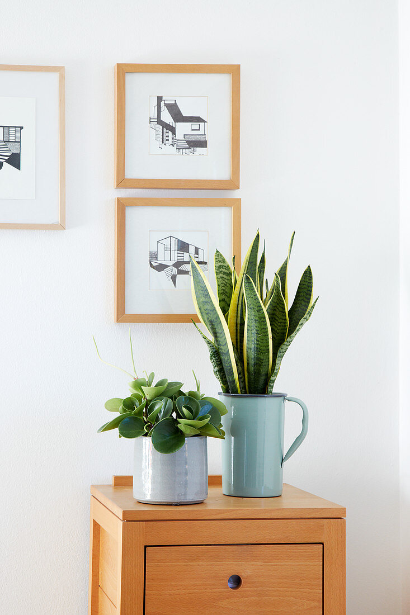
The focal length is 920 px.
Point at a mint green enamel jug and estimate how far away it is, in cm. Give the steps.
Location: (256, 443)
Opposite edges: (249, 496), (263, 395)
Apparent span = √((263 - 249)² + (496 - 395)²) = 102 px
Actual span ≈ 19.8 cm
Depth = focal length · actual span / apparent span = 920 · 19.8 / 102 = 178.6 cm
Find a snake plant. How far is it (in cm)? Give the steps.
Location: (250, 319)
Opposite edges: (245, 393), (257, 232)
Apparent span = √((257 - 245)² + (393 - 232)²) = 161 px
Actual span ≈ 32.3 cm
Depth = focal length · actual span / apparent span = 920 · 32.3 / 161 = 184.6 cm
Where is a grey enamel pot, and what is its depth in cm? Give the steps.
Location: (171, 473)
Opposite edges: (133, 475), (207, 469)
Apparent span = √((207 - 133)² + (475 - 469)²) = 74 px
Actual span ≈ 13.6 cm
Depth = focal length · actual span / apparent span = 920 · 13.6 / 74 = 169.1 cm
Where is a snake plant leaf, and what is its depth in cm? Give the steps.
Location: (213, 323)
Opposite edges: (190, 258), (238, 392)
Apparent span = √((238 - 190)² + (392 - 258)²) = 142 px
Actual span ≈ 28.4 cm
Depth = focal length · actual span / apparent span = 920 · 28.4 / 142 = 184.0 cm
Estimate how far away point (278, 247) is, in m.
2.089
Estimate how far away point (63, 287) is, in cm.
204.4
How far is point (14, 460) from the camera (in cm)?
200.1
